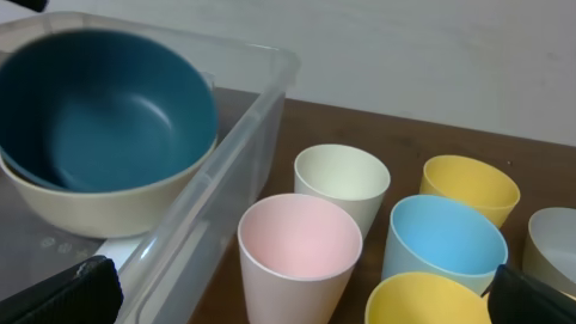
1. Would moving the gripper 10 centimeters in its pointing direction leave it still before the yellow cup at (460, 178)?
yes
2. How much approach distance remains between the fingertips and the pink cup at (300, 242) in centimetres?
Roughly 15.9 centimeters ahead of the tips.
3. How far should the hand move laterally to line up with the yellow cup at (460, 178) in centimetres?
About 14.5 centimeters right, I think.
